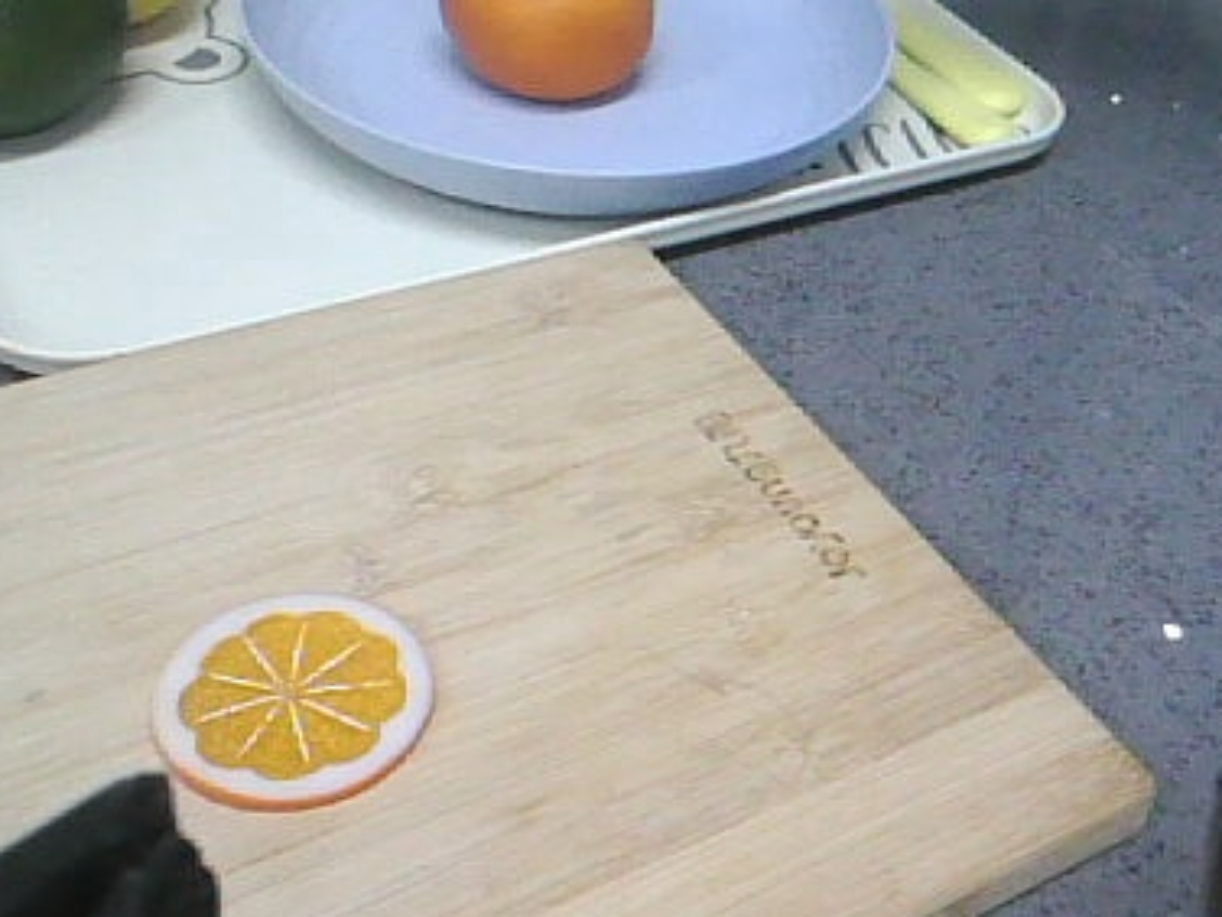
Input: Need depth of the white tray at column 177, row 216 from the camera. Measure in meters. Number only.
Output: 0.489
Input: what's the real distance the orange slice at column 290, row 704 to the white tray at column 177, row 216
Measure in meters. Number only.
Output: 0.217
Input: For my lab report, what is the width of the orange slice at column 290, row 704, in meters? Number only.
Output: 0.056
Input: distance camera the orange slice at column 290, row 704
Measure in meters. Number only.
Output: 0.338
